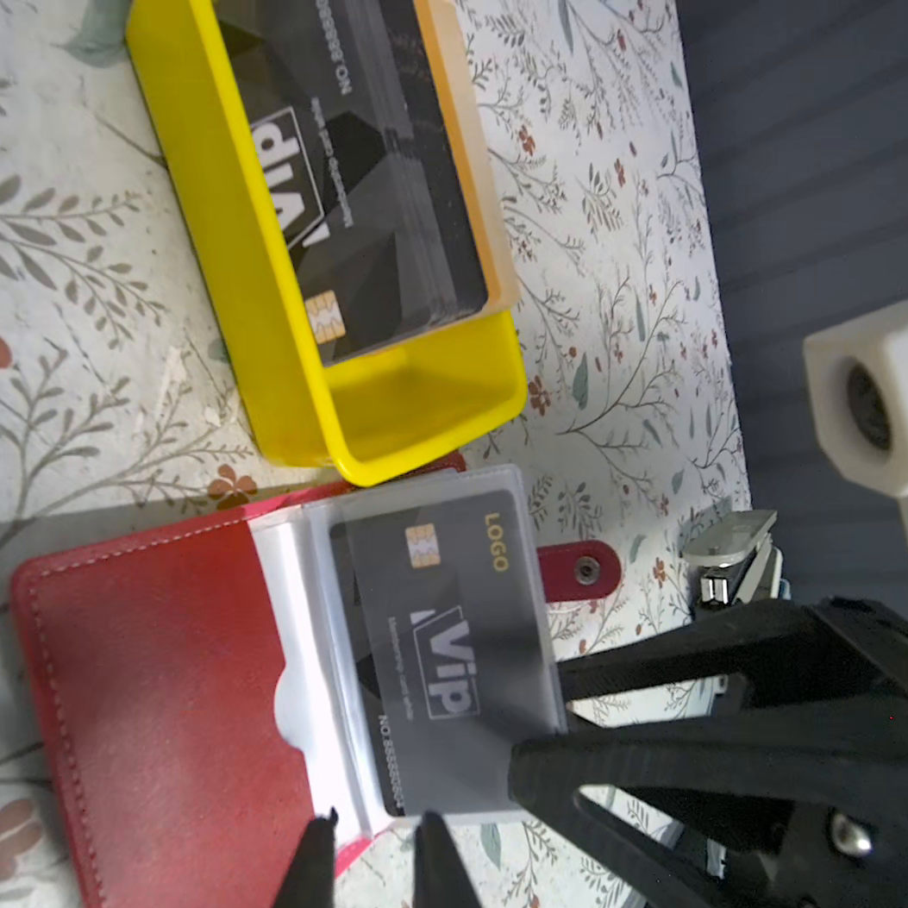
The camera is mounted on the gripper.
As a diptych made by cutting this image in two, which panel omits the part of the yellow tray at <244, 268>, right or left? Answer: right
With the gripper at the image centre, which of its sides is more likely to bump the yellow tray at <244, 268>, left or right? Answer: left
